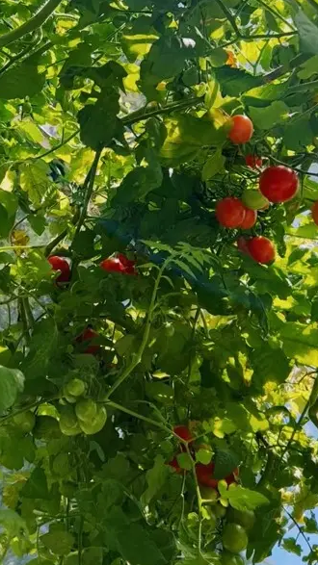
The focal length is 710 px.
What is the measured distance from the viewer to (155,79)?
0.61 m

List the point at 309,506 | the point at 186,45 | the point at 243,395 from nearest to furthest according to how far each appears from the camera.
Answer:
the point at 186,45
the point at 243,395
the point at 309,506

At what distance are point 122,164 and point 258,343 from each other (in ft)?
1.08

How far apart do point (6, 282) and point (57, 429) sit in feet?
0.55

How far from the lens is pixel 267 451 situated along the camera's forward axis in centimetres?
99

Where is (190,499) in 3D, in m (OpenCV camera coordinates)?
(0.03, 0.24, 0.81)

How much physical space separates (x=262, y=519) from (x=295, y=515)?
0.25m

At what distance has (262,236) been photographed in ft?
2.61

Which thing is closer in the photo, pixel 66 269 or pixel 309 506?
pixel 66 269

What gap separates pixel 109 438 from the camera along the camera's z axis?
2.58 feet

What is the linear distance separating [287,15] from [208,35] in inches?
5.4

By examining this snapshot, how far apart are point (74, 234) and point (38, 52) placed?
22cm

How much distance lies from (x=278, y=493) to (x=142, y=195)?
0.47m

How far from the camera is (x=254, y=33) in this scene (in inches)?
31.0

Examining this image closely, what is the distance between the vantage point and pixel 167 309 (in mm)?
773

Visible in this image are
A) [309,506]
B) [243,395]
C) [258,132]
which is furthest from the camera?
[309,506]

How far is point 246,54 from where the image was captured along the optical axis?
0.91 m

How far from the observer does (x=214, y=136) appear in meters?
0.65

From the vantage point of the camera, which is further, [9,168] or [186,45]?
[9,168]

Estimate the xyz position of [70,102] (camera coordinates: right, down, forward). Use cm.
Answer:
(-11, -22, 84)

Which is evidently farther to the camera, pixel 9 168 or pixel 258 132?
pixel 9 168

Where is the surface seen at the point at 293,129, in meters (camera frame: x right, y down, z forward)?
(0.12, -0.14, 0.63)

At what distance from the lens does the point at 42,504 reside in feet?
2.62
